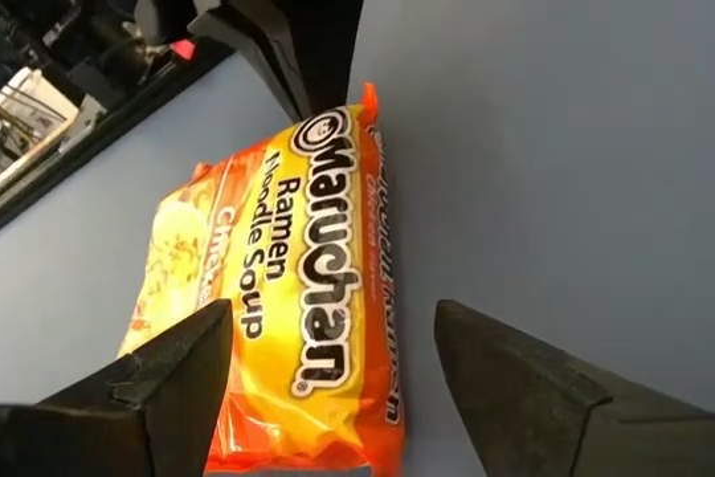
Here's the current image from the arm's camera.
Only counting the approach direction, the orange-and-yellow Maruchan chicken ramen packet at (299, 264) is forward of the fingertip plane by 2 cm.
